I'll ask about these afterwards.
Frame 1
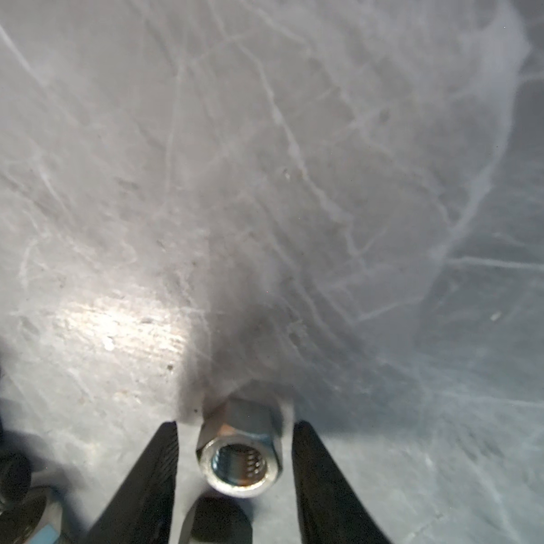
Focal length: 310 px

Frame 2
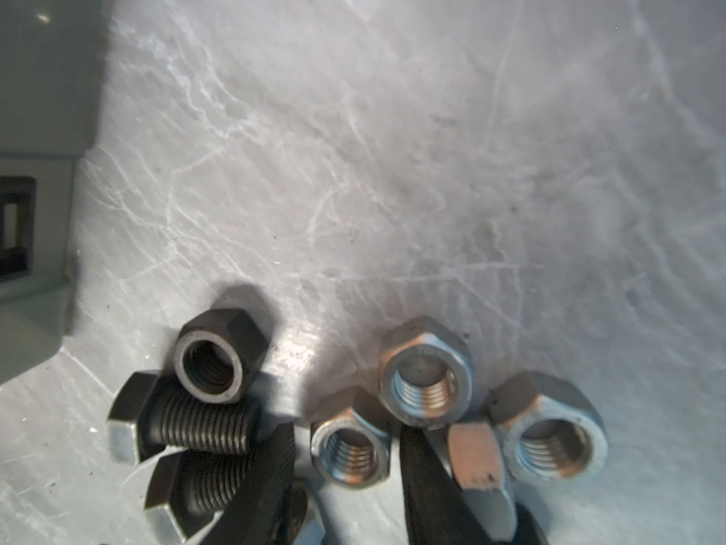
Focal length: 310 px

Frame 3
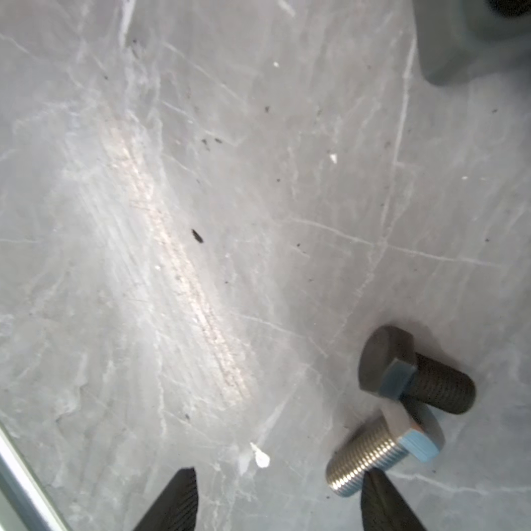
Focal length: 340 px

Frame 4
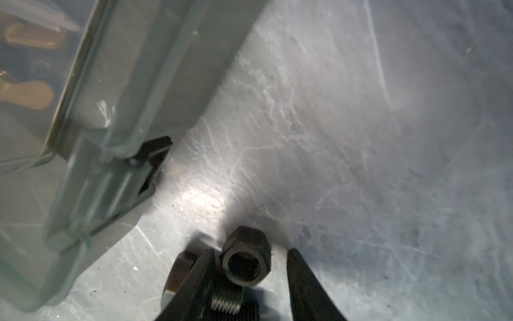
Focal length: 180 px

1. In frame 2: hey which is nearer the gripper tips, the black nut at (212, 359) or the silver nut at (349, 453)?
the silver nut
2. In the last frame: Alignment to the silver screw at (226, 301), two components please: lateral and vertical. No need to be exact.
12 mm to the left and 18 mm down
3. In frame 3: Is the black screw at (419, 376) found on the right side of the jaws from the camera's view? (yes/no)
yes
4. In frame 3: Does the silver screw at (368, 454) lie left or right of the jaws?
right
